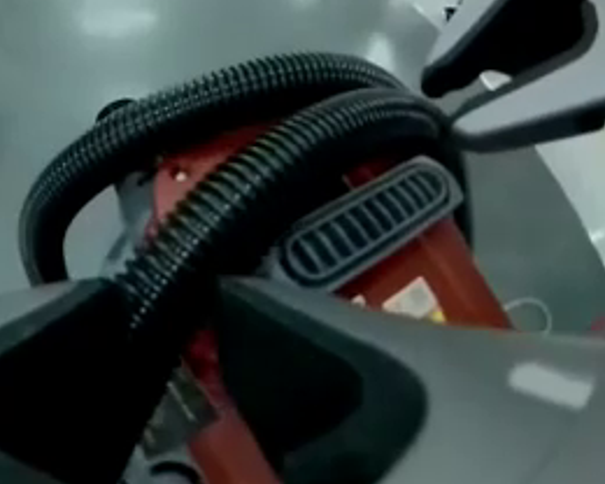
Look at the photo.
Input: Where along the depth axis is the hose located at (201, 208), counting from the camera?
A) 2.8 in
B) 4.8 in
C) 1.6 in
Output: B
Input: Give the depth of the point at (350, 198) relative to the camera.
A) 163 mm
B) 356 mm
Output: A
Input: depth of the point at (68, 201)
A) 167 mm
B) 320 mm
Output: A
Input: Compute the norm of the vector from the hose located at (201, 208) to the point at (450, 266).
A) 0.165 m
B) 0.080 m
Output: A
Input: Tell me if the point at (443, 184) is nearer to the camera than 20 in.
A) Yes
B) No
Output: A
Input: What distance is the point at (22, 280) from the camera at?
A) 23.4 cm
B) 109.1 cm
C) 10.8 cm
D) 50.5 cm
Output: D
